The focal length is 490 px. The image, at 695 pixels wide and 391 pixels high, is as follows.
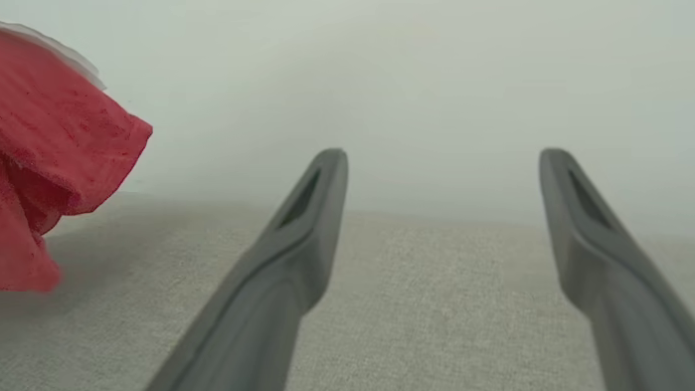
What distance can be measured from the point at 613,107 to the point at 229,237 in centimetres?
39.0

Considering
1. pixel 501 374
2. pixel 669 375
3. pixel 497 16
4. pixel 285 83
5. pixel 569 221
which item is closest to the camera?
pixel 669 375

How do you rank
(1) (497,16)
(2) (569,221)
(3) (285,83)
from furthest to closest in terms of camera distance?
1. (3) (285,83)
2. (1) (497,16)
3. (2) (569,221)

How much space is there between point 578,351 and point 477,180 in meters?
0.336

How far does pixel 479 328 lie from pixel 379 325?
5.9 centimetres

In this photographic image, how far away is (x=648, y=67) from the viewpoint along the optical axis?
42.2 cm

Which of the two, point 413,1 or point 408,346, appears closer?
point 408,346

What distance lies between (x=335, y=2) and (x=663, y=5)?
1.134ft

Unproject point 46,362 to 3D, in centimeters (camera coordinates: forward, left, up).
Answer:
(32.2, 17.2, -9.5)

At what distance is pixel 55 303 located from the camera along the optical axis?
1.237 feet

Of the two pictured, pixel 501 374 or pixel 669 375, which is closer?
pixel 669 375

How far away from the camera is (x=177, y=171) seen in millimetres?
791

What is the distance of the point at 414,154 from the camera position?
1.934 ft

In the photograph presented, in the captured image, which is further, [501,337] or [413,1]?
[413,1]

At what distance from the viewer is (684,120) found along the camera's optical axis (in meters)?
0.430

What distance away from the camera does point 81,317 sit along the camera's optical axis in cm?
35.6

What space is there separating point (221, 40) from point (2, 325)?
39.8cm

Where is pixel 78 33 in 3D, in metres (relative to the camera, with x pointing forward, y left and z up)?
(0.745, 0.384, 0.235)

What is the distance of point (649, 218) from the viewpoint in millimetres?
493

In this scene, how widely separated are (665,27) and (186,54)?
582 millimetres

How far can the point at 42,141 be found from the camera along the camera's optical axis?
337mm

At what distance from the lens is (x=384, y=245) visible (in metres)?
0.380

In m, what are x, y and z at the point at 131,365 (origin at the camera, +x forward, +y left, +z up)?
(0.306, 0.118, -0.094)
